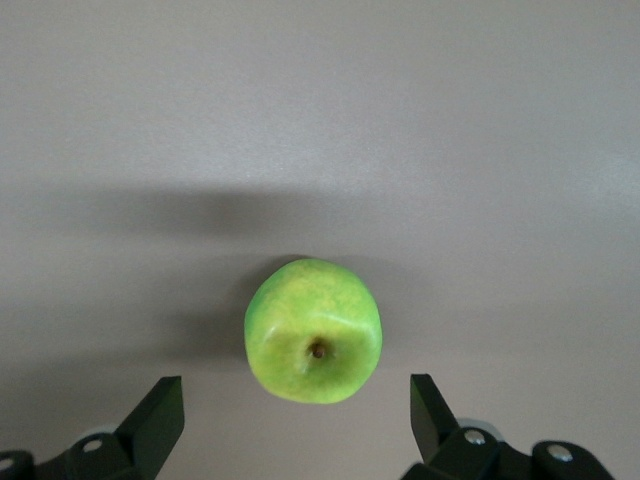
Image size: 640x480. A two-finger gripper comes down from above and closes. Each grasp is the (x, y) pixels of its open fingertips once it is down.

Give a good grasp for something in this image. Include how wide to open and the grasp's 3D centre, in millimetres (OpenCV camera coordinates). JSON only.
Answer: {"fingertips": [[238, 349], [381, 301]], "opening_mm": 90, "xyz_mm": [-7, 50, 232]}

